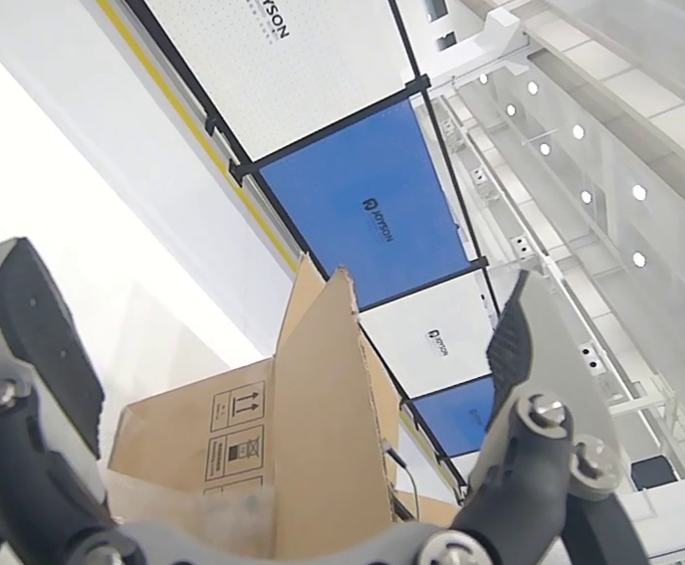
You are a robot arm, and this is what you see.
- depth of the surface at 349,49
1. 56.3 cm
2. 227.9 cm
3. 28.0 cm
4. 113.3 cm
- 2
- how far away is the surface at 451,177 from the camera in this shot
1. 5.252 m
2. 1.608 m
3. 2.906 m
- 3
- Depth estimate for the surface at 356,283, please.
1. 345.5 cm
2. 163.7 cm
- 1
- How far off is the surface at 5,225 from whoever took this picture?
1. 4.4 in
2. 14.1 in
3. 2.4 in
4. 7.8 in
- 2
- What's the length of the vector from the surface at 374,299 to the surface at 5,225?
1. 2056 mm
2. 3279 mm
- 2
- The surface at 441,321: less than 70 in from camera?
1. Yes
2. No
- 2
